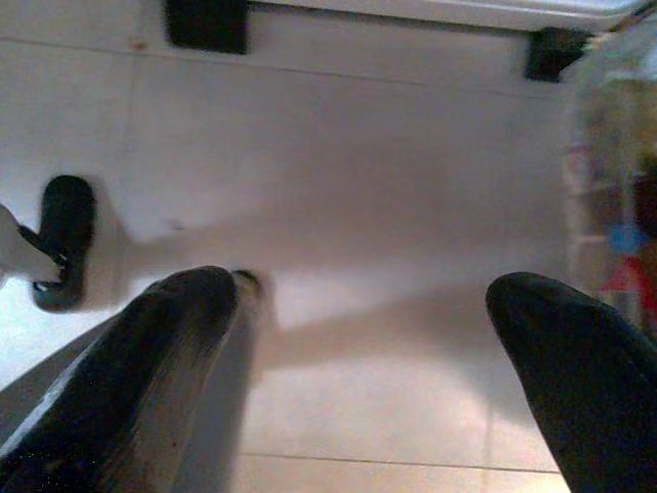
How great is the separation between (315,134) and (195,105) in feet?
0.561

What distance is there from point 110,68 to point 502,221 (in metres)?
0.597

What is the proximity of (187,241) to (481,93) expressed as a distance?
0.473m

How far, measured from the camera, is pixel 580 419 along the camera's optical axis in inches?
2.77

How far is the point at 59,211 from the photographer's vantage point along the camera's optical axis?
550 mm

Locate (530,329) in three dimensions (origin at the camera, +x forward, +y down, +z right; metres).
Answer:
(0.085, 0.017, 0.041)

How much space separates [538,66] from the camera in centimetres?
58.8

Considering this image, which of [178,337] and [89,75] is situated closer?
[178,337]

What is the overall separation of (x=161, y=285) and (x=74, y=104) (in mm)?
613

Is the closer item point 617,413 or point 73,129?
point 617,413

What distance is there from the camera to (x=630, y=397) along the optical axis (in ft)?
0.200

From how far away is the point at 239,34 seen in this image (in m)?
0.566

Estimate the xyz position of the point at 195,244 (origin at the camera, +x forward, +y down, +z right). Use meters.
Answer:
(0.585, 0.002, -0.189)

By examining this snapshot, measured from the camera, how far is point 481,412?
0.621m

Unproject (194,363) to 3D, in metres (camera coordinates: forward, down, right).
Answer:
(0.079, 0.023, -0.026)

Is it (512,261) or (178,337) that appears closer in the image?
(178,337)

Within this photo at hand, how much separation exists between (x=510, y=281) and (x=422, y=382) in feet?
1.848

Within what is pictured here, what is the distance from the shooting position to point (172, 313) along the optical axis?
72 mm

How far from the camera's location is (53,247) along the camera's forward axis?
53.6 centimetres

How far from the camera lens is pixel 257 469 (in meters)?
0.609
